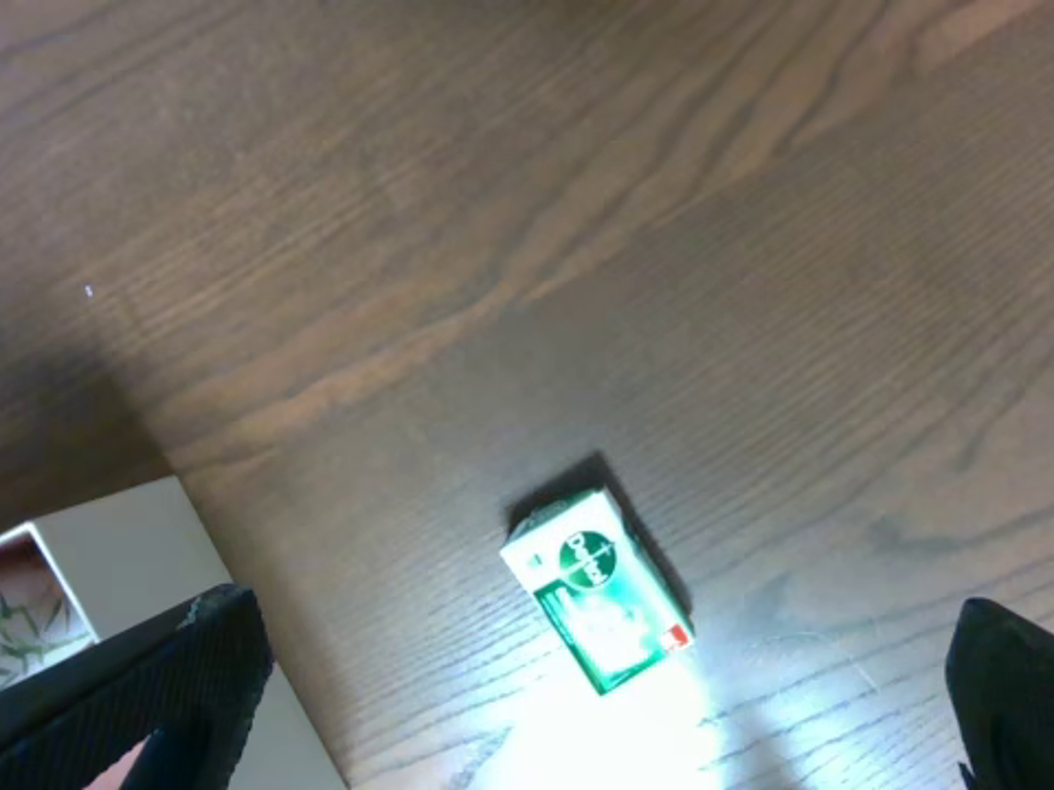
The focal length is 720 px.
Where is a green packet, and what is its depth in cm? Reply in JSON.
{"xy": [582, 567], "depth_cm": 32.8}
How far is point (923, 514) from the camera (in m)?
0.35
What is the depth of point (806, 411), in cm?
35.0
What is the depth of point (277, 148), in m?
0.34
